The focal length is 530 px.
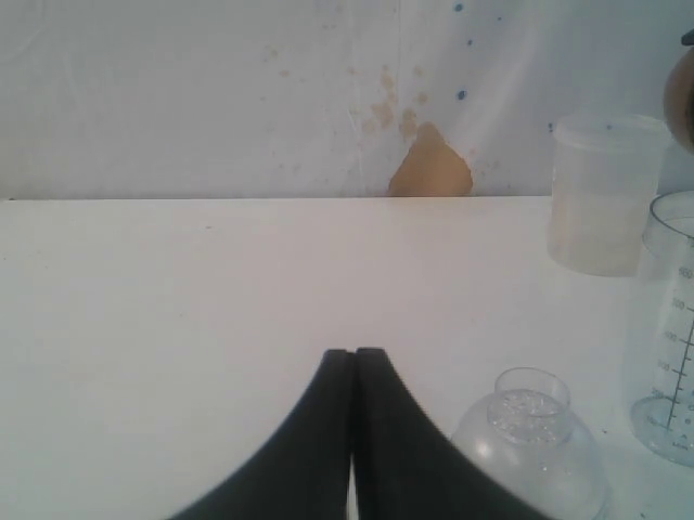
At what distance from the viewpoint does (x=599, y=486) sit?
0.949 feet

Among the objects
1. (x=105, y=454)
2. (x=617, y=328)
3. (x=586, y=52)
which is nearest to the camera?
(x=105, y=454)

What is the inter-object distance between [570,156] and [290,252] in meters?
0.298

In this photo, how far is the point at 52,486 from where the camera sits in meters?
0.329

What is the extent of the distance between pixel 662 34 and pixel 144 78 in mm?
598

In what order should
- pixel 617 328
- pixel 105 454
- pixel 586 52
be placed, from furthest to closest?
pixel 586 52
pixel 617 328
pixel 105 454

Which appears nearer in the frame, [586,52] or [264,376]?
[264,376]

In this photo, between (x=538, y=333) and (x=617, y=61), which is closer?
(x=538, y=333)

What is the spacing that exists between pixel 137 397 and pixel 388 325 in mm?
206

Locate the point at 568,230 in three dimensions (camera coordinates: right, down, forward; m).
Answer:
(0.217, -0.006, 0.520)

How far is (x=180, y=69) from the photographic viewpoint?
0.653 meters

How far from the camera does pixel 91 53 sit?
653mm

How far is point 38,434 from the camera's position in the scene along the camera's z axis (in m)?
0.367

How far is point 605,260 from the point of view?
516mm

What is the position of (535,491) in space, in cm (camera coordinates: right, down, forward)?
(9.6, 12.9, 27.3)

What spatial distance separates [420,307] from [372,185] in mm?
264

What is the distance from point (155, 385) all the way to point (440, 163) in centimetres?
43.9

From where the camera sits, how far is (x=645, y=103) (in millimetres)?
629

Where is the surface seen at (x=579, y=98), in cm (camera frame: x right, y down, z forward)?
(27.6, -16.2, 63.3)

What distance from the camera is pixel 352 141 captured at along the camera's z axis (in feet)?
2.237

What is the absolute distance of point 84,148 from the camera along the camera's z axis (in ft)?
2.353

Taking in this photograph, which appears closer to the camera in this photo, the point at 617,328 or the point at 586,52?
the point at 617,328

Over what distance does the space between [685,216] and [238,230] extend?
0.462 meters
